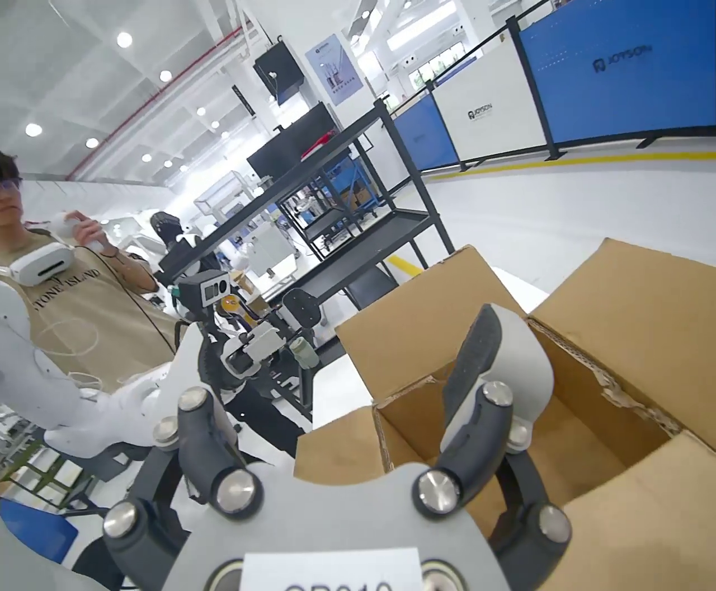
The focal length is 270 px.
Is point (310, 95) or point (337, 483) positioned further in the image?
point (310, 95)

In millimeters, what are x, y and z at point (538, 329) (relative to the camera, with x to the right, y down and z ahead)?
(219, 41, 308)

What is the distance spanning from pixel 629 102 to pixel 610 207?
2.492 feet

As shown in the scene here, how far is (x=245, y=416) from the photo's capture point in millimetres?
968

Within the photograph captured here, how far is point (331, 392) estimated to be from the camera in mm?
683

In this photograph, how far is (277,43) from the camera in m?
3.19

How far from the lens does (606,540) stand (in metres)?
0.14

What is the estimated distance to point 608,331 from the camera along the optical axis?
244mm

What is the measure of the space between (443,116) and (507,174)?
3.229ft

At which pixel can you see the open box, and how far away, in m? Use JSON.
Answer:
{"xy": [615, 291], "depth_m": 0.258}

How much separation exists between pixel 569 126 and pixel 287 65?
3.28m

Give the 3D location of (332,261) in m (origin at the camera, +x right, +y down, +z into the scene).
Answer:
(-0.071, -0.124, 1.045)

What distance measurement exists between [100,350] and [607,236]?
84.10 inches

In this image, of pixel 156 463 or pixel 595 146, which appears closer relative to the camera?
pixel 156 463

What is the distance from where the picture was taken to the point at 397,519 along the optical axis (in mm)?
56

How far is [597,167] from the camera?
5.893 feet

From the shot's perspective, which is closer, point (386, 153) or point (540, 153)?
point (540, 153)

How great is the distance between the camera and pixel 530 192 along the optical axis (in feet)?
6.73
